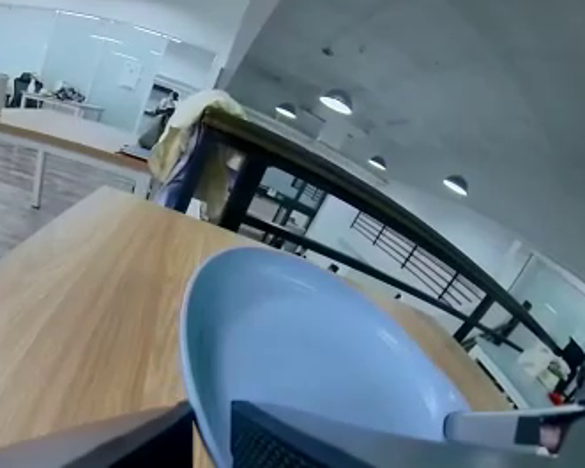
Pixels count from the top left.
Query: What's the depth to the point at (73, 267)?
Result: 23.1 centimetres.
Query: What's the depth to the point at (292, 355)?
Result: 17.3 centimetres.
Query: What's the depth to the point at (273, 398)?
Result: 14.1 centimetres.
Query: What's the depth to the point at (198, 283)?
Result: 14.1 centimetres.
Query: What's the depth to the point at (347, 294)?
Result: 24.8 centimetres.
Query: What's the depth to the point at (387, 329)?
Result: 24.3 centimetres.
